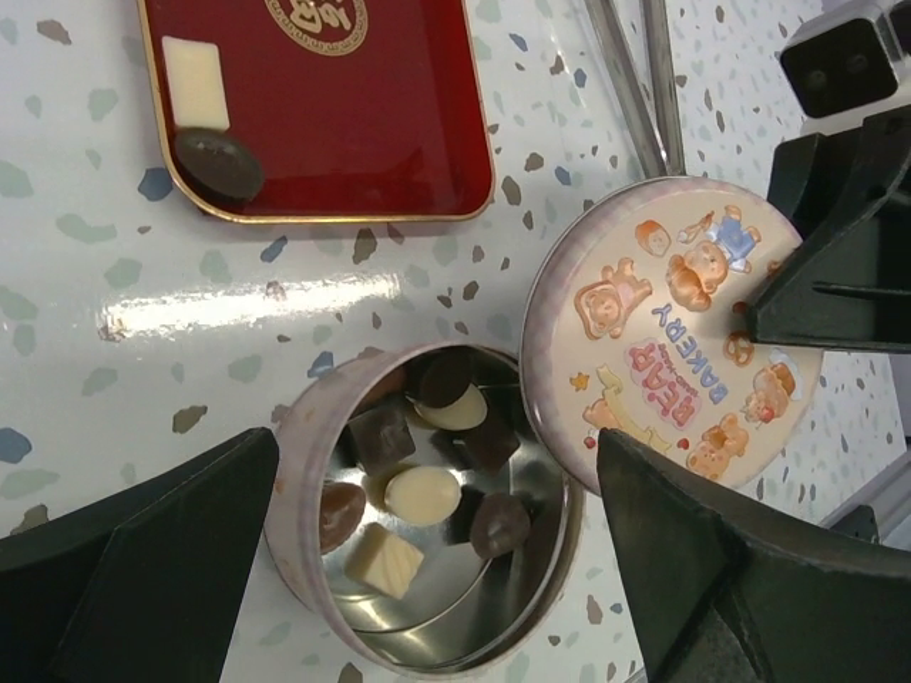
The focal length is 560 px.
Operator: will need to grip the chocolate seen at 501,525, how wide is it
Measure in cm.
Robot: 3.0 cm
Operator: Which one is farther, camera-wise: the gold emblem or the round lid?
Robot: the gold emblem
